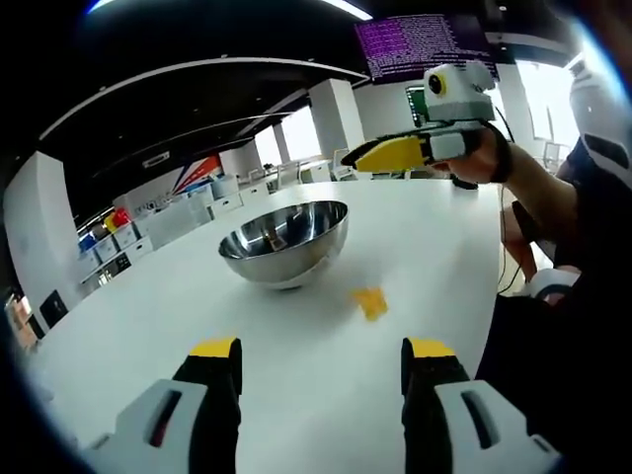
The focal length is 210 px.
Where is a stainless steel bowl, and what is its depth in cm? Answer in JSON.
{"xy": [286, 259], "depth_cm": 22.6}
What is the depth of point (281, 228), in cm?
37.4
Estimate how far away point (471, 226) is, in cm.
33.6
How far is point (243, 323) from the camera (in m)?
0.258
